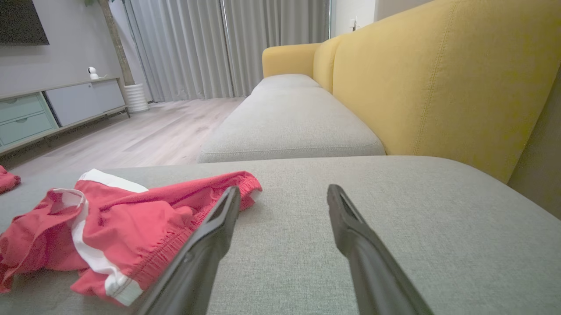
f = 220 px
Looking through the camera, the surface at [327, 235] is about 9.3 in away.
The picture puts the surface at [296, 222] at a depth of 10.0 in.
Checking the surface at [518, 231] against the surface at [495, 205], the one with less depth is the surface at [518, 231].
